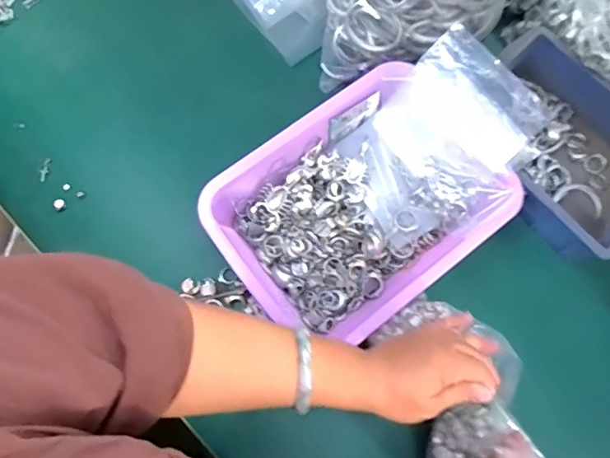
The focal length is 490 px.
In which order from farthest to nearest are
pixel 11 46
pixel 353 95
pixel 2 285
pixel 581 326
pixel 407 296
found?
1. pixel 581 326
2. pixel 11 46
3. pixel 353 95
4. pixel 407 296
5. pixel 2 285

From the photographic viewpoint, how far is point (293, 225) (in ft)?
1.814

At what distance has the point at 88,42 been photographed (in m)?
0.651

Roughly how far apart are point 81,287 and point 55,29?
1.700ft

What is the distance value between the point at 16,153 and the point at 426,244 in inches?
19.66

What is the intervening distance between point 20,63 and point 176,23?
0.205m

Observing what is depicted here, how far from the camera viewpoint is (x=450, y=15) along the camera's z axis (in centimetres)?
53.8

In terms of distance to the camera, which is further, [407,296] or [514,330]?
[514,330]

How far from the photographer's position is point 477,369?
0.388 metres

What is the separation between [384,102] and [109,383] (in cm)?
43.8

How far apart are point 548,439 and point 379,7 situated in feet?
2.105

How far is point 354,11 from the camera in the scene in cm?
56.9

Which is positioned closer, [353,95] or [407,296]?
[407,296]

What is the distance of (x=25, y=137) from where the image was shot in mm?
593

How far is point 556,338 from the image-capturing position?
2.388 feet

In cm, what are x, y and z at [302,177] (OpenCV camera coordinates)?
(-0.3, -5.8, 54.4)

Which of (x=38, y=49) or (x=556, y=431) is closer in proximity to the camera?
(x=38, y=49)

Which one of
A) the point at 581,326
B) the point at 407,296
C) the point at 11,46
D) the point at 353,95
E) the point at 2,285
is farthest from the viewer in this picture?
the point at 581,326

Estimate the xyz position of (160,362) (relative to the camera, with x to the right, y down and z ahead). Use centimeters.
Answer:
(-8.4, 7.8, 28.4)

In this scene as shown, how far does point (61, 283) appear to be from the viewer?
267 mm

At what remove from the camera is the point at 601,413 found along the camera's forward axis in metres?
0.670

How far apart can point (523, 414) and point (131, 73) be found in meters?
0.757

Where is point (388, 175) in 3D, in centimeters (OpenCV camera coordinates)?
(9.6, -6.1, 55.3)
